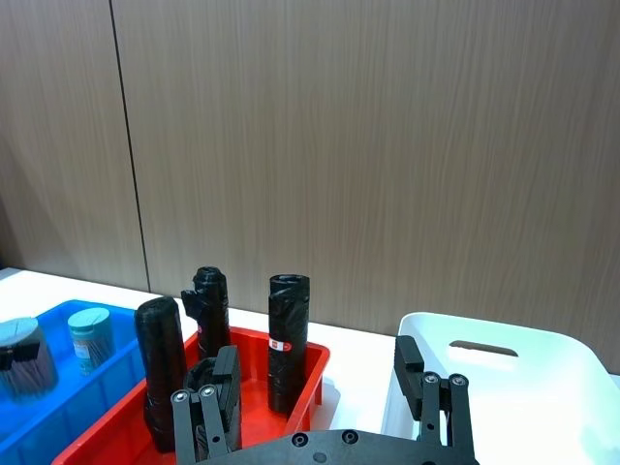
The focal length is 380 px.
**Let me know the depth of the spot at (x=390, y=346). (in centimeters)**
59.1 centimetres

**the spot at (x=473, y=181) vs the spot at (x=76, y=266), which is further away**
the spot at (x=76, y=266)

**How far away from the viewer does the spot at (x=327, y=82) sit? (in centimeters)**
53.1 centimetres

